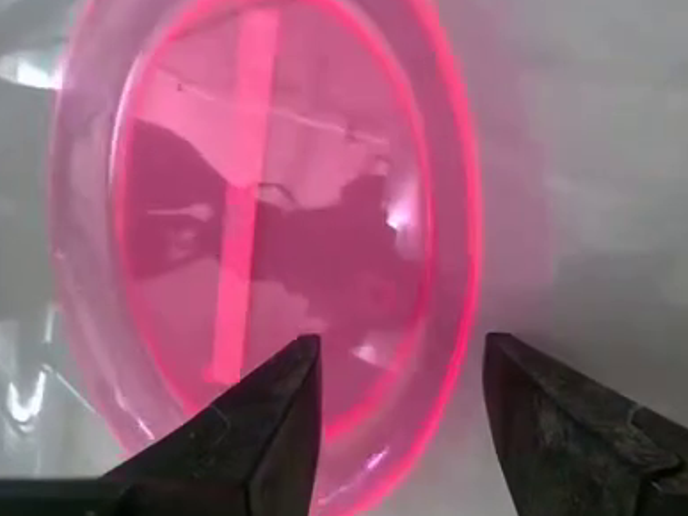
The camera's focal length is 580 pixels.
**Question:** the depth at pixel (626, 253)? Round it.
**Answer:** Looks like 0.10 meters.

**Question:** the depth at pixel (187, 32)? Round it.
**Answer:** Looks like 0.17 meters.

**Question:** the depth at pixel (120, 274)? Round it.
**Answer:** Looks like 0.20 meters.

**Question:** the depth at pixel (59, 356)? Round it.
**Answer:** Looks like 0.24 meters.

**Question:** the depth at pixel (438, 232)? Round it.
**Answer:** Looks like 0.12 meters.

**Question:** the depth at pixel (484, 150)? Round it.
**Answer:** Looks like 0.12 meters.

